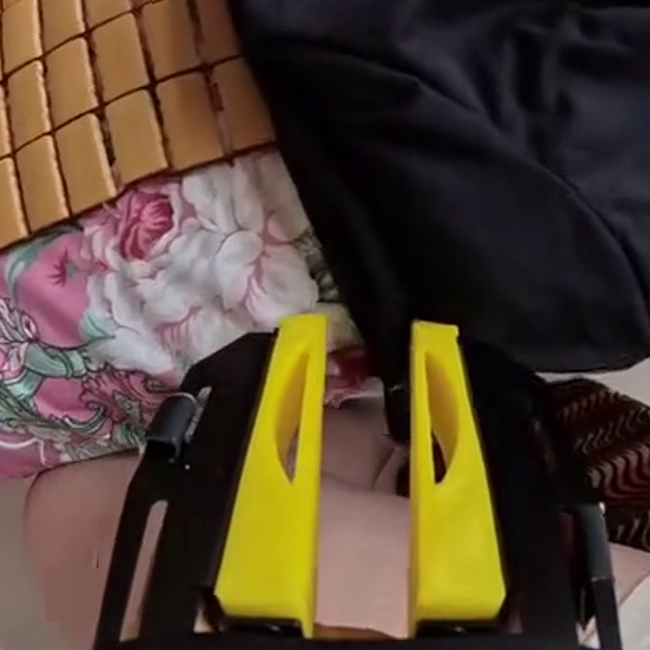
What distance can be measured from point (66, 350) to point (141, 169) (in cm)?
8.3

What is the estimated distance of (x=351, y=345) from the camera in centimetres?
18.8

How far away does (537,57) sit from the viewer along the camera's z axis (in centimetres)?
16.0

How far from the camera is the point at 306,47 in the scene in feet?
0.506

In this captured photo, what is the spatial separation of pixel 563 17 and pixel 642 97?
4.9 cm

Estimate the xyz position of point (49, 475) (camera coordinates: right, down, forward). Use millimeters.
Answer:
(-154, 82, 230)

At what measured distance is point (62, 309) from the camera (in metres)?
0.184

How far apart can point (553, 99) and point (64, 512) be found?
0.303 metres

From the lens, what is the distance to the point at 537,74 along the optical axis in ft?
0.529

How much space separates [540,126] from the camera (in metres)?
0.164

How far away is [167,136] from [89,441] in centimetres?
14.7

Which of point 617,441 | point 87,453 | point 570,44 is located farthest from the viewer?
point 617,441

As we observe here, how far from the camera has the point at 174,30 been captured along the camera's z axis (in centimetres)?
16.6

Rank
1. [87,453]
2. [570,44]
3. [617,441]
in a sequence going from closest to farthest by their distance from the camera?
[570,44]
[87,453]
[617,441]

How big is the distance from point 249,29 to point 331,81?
0.129 ft

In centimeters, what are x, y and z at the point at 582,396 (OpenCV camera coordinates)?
(31.8, 9.1, 52.5)

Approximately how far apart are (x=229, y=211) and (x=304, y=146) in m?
0.037

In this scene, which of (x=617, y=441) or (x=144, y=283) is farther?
(x=617, y=441)

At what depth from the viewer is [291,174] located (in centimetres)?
17.1

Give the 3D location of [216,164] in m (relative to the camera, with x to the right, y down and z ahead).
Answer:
(-0.042, -0.061, 0.173)

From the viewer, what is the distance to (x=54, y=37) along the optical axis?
17.0 centimetres
